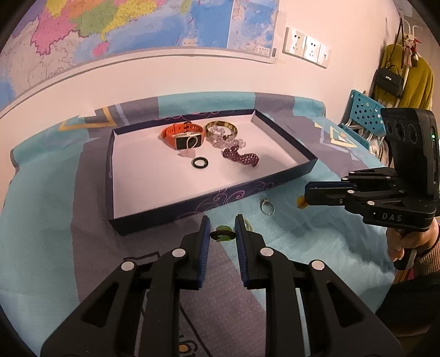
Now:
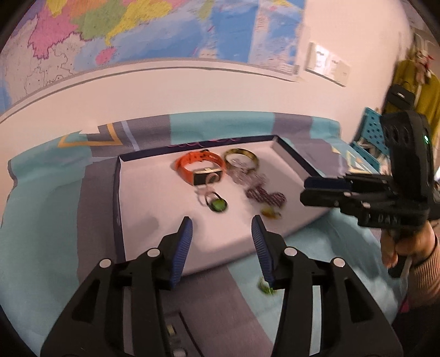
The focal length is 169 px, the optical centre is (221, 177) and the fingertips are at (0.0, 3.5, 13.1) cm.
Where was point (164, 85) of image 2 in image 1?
[152, 71]
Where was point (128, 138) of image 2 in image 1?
[121, 119]
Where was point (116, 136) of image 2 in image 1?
[110, 118]
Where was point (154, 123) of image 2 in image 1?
[144, 105]
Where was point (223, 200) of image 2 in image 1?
[203, 159]
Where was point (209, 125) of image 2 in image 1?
[194, 104]
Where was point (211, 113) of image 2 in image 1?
[194, 93]
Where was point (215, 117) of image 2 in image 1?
[198, 96]
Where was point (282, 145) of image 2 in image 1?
[261, 118]
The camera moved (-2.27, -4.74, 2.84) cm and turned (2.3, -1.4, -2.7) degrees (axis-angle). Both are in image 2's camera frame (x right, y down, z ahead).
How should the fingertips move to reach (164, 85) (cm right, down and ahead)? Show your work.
In image 1: (152, 71)
Lens distortion: too large to triangulate
Depth by eye: about 26.3 cm
Right of the camera: about -10.4 cm
Down from the camera: about -16.7 cm
From the fingertips = (right, down, depth) - fingertips = (-10.4, -16.7, 26.3) - (0.0, 3.5, 13.1) = (-10.4, -20.2, 13.2) cm
Is that point where the fingertips would close? no
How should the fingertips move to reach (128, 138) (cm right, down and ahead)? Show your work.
In image 1: (121, 119)
Lens distortion: too large to triangulate
Depth by eye: about 27.8 cm
Right of the camera: about -17.5 cm
Down from the camera: about -7.4 cm
From the fingertips = (right, down, depth) - fingertips = (-17.5, -7.4, 27.8) - (0.0, 3.5, 13.1) = (-17.5, -10.9, 14.7) cm
Is that point where the fingertips would close? no
